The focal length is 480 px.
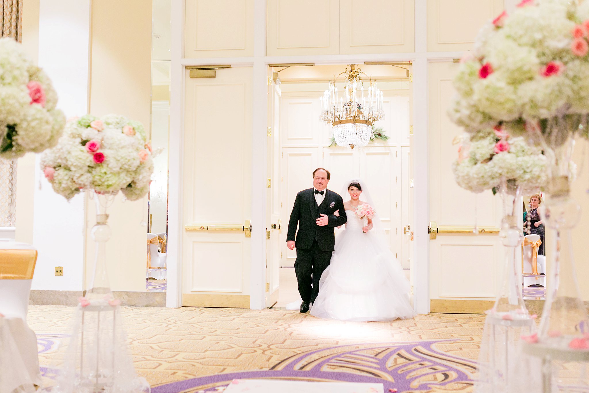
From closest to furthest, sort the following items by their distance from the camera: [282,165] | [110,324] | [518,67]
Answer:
[518,67] < [110,324] < [282,165]

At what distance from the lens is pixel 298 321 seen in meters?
5.20

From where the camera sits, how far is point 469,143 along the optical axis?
8.09ft

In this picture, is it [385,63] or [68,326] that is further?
[385,63]

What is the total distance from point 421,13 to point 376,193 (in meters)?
6.08

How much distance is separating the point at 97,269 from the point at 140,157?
686mm

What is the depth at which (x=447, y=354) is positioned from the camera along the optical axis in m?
3.82

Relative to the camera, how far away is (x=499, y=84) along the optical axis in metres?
1.54

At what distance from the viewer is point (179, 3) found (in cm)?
618

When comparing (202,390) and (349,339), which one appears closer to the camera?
(202,390)

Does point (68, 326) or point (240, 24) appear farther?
point (240, 24)

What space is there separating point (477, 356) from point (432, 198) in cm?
241

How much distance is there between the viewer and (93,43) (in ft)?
20.6

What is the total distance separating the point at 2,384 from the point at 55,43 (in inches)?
200

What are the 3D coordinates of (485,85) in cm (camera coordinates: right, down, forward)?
(62, -36, 157)

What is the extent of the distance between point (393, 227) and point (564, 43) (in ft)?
33.7

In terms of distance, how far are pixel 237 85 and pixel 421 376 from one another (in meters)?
4.20

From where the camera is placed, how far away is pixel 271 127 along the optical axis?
245 inches

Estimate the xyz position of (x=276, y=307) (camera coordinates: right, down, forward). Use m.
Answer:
(-0.23, 1.40, 6.09)

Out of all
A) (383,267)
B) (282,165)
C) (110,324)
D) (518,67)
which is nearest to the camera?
(518,67)

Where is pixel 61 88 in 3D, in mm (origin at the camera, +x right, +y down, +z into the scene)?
(-2968, -1371, 6172)

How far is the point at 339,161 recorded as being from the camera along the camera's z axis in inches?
462

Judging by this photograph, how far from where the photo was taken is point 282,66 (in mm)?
6258
